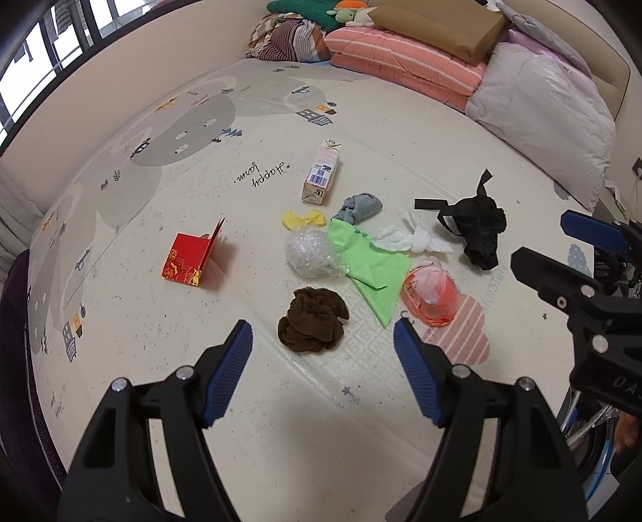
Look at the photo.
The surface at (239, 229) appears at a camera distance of 401 millimeters.
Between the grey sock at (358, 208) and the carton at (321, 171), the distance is 88 millimeters.
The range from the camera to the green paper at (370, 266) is 357 millimeters.
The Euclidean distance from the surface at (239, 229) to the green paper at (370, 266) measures 225 millimeters.
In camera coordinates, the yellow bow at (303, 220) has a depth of 395 millimeters.
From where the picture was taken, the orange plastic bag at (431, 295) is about 289 millimeters away.
